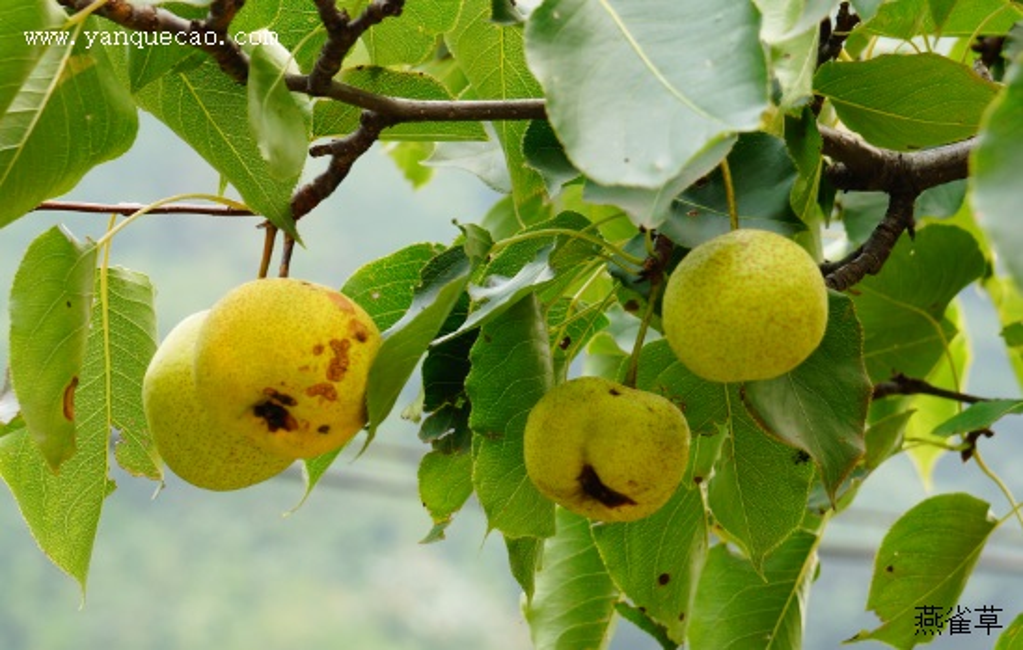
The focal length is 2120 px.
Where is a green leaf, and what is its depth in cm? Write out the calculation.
Pixel: (51, 338)
Opposite edges: (51, 468), (56, 226)
Span in pixels = √((56 - 51)² + (468 - 226)²) = 242 px
True span ≈ 8.8 cm
Depth = focal length · true span / span in pixels = 2120 · 8.8 / 242 = 77.1 cm
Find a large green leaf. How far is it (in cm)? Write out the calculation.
Pixel: (505, 418)
Opposite edges: (507, 535), (517, 302)
Span in pixels = √((517 - 507)² + (535 - 302)²) = 233 px
True span ≈ 8.5 cm
Depth = focal length · true span / span in pixels = 2120 · 8.5 / 233 = 77.3 cm
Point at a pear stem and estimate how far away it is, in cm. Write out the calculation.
Pixel: (729, 194)
Opposite edges: (725, 159), (735, 230)
Span in pixels = √((735 - 725)² + (230 - 159)²) = 72 px
True span ≈ 2.5 cm
Depth = focal length · true span / span in pixels = 2120 · 2.5 / 72 = 73.6 cm
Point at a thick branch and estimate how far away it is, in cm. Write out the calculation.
Pixel: (891, 164)
Opposite edges: (824, 153), (968, 168)
Span in pixels = √((968 - 824)² + (168 - 153)²) = 145 px
True span ≈ 5.8 cm
Depth = focal length · true span / span in pixels = 2120 · 5.8 / 145 = 84.8 cm
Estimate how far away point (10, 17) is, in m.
0.69
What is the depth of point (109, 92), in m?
0.73
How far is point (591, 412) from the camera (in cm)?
72.1
